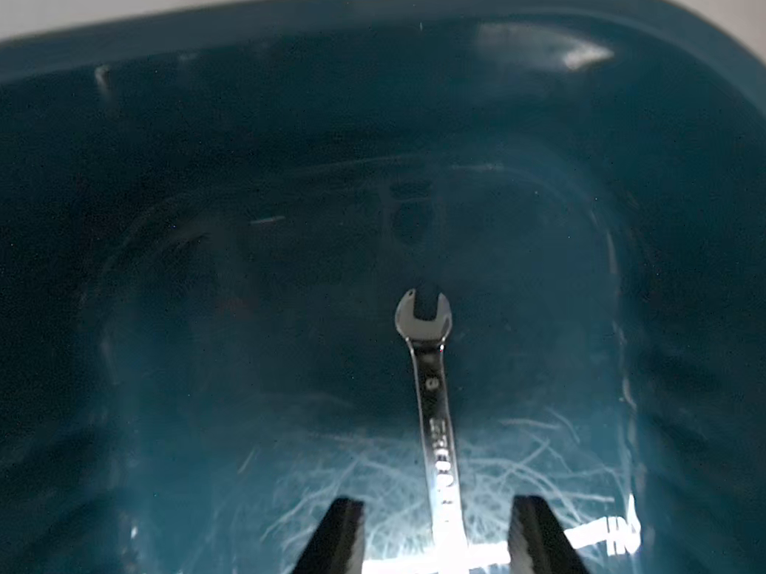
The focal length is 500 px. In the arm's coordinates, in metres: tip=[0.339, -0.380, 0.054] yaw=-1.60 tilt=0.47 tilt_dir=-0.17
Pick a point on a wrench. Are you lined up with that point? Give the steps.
Wrench: pixel (426, 334)
Where the gripper would land: (433, 439)
Offset right in the image ≈ -0.002 m
Offset up in the image ≈ 0.027 m
Image right, in the arm's axes = (cos(yaw), sin(yaw)) = (cos(-1.60), sin(-1.60)) = (-0.029, -1.000)
Image up, in the arm's axes = (-sin(yaw), cos(yaw)) = (1.000, -0.029)
Move = offset right * image right + offset up * image up = -0.002 * (-0.029, -1.000) + 0.027 * (1.000, -0.029) = (0.027, 0.001) m
Target = tip + move = (0.339, -0.380) + (0.027, 0.001) = (0.366, -0.379) m
Distance to move = sqrt(0.027^2 + 0.001^2) = 0.027 m
Lined up (within 0.02 m)? 0.027 >= 0.02, so no
